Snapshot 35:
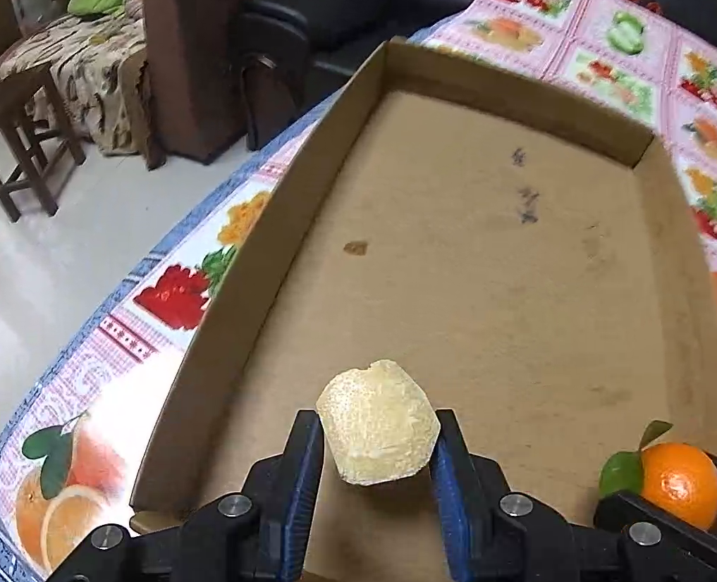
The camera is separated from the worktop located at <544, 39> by 373 millimetres.
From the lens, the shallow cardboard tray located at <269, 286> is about 176 millimetres away.
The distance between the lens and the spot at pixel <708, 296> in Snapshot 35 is 163 millimetres.
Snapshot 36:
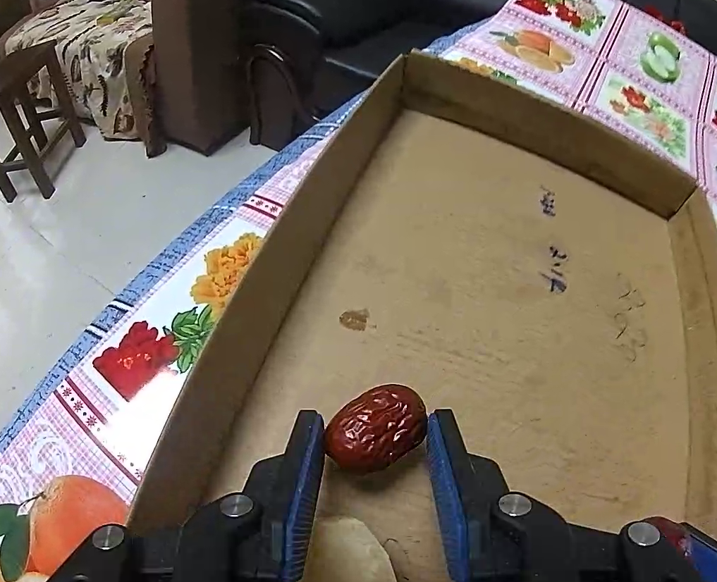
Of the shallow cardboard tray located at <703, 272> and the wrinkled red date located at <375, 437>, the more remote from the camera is the shallow cardboard tray.
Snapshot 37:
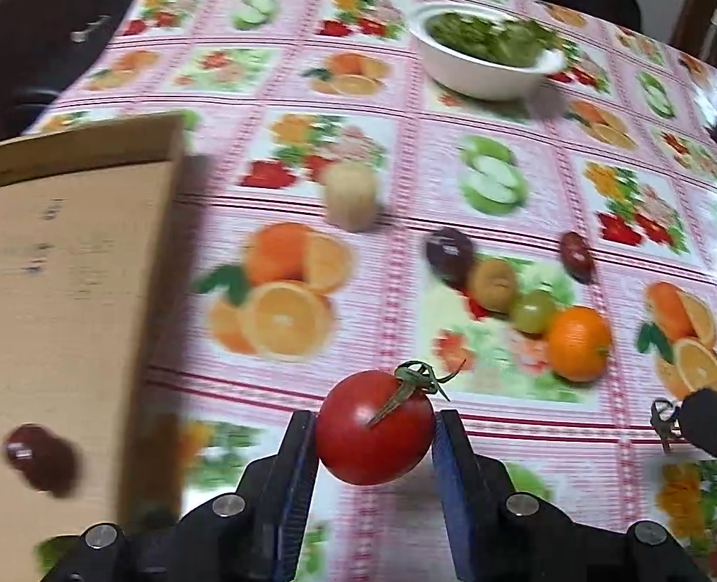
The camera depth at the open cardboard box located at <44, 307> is 198 millimetres.
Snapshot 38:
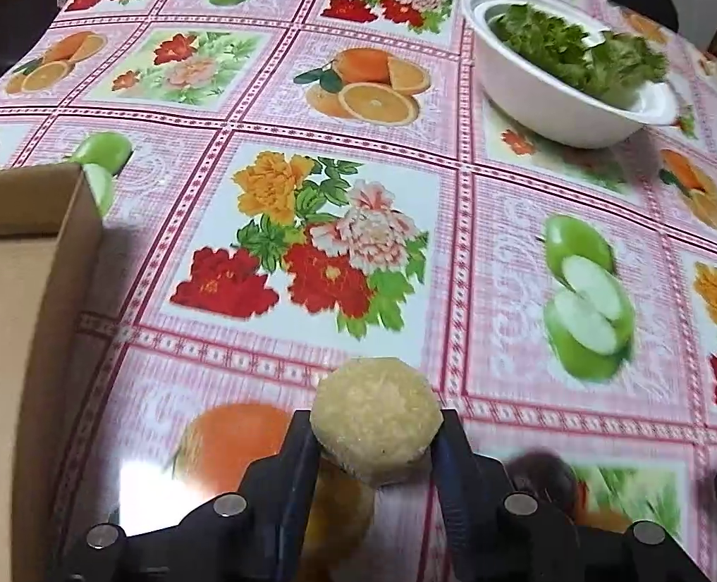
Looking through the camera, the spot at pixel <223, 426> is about 131 millimetres away.
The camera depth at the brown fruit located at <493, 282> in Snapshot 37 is 206 millimetres.
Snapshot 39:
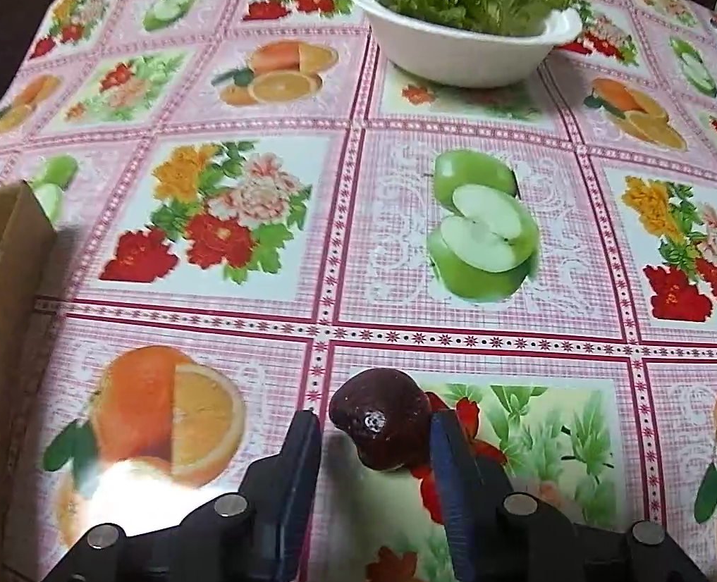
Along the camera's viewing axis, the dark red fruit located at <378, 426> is 116 millimetres out.
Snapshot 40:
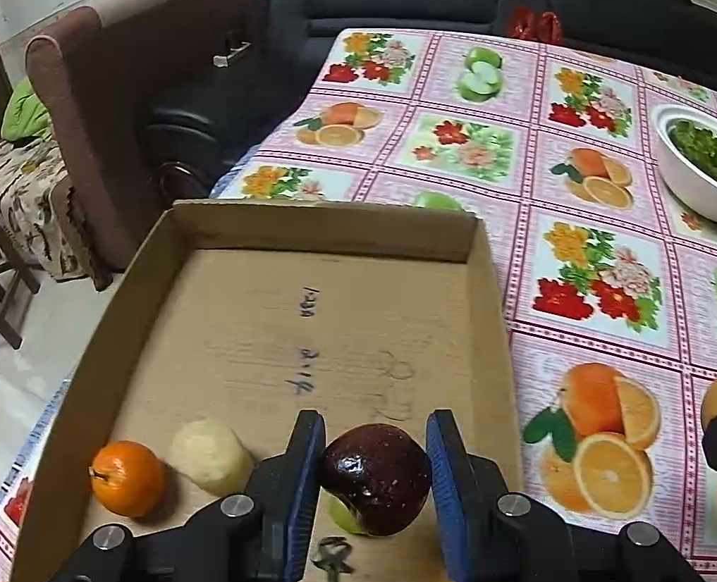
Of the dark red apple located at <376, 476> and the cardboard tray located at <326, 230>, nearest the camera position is the dark red apple.
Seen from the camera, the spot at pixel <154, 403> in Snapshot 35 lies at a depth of 154 millimetres.
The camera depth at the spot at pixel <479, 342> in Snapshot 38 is 157 millimetres.
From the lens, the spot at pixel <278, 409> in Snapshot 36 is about 145 millimetres away.
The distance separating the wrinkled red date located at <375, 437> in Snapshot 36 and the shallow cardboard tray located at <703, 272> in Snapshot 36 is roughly 206 millimetres.
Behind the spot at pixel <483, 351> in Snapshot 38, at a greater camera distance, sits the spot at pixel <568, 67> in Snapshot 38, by 41 millimetres.
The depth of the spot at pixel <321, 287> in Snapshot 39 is 166 millimetres.
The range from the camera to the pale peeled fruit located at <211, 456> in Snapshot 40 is 158 millimetres.
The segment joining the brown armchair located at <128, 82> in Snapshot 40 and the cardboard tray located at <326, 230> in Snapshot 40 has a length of 1159 millimetres.
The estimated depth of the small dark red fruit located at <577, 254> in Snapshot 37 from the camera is 230 millimetres.
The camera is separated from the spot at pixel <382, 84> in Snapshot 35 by 275 millimetres.
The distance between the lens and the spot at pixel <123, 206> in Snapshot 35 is 1317 millimetres.
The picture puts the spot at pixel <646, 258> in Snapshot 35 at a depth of 214 millimetres.
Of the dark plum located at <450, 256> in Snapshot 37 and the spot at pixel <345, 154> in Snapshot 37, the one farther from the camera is the spot at pixel <345, 154> in Snapshot 37.
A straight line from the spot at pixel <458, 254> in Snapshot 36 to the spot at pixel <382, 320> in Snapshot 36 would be 50 millimetres long.
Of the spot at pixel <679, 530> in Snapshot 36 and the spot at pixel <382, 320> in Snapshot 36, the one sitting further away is the spot at pixel <382, 320> in Snapshot 36.
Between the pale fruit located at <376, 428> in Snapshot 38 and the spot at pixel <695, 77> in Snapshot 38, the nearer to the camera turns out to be the pale fruit located at <376, 428> in Snapshot 38.
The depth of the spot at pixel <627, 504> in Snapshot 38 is 125 millimetres.
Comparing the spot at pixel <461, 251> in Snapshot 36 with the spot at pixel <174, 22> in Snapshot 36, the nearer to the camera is the spot at pixel <461, 251> in Snapshot 36.
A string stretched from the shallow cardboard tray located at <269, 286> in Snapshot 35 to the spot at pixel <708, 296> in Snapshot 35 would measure 208 millimetres.
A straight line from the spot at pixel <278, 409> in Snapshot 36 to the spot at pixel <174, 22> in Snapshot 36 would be 1221 millimetres long.
